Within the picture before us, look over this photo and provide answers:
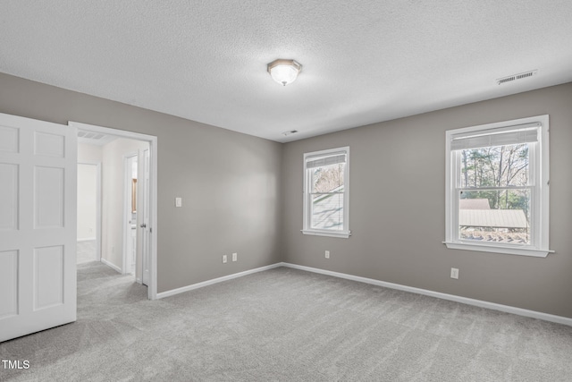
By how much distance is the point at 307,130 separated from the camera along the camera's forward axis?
4.85 m

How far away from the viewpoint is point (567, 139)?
292cm

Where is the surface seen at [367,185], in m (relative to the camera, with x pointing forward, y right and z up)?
(4.51, 1.33, 0.09)

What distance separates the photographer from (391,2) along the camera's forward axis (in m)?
1.76

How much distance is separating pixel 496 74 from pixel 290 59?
2059 mm

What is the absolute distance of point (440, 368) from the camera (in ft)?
7.12

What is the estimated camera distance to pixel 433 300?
11.9 ft

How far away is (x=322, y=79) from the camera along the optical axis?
2873 millimetres

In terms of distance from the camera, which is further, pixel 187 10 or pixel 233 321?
pixel 233 321

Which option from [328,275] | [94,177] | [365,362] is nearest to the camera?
[365,362]

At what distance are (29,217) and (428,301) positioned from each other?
4.55 metres

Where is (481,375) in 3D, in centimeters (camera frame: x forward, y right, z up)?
(208, 147, -138)

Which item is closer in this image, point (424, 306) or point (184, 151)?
point (424, 306)

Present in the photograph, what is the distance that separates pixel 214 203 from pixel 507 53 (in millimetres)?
3991

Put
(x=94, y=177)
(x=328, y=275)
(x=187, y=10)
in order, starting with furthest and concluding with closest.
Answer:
(x=94, y=177) > (x=328, y=275) > (x=187, y=10)

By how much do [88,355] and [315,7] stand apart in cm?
321

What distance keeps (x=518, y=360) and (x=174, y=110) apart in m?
4.53

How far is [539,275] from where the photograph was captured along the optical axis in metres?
3.05

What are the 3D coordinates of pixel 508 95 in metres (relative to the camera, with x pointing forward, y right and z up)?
(3.26, 2.62, 1.12)

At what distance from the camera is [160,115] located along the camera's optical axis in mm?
3877

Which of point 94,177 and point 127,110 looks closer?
point 127,110

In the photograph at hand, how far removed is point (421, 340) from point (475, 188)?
2.03 m

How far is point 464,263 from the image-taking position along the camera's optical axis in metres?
3.54
